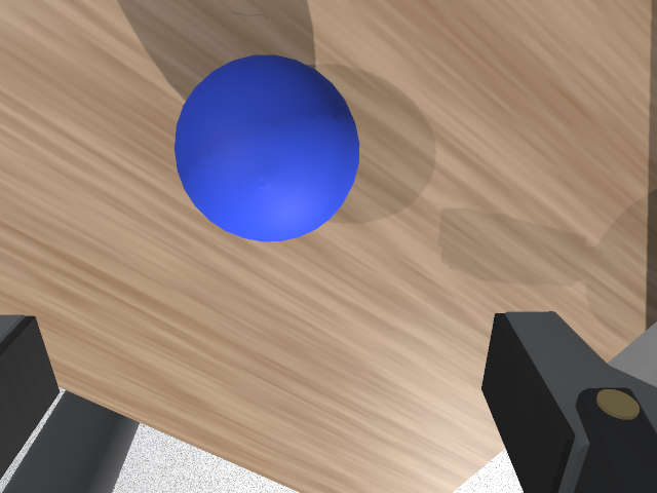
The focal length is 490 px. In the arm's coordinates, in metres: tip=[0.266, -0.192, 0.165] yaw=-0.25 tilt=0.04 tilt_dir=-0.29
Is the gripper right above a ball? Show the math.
Ball: at (267, 148)
Spot straight below the gripper: (284, 197)
Offset right in the image: about -0.005 m
Offset up in the image: about 0.015 m
Image right, in the arm's axes = (cos(yaw), sin(yaw)) = (cos(-0.25), sin(-0.25)) = (0.969, -0.247)
Image up, in the arm's axes = (-sin(yaw), cos(yaw)) = (0.247, 0.969)
Move = offset right * image right + offset up * image up = -0.005 * (0.969, -0.247) + 0.015 * (0.247, 0.969) = (-0.001, 0.016) m
Goal = tip + move = (0.266, -0.192) + (-0.001, 0.016) = (0.265, -0.176) m
Distance to move = sqrt((-0.001)^2 + 0.016^2) = 0.016 m
Lined up (within 0.02 m)? 0.016 < 0.02, so yes
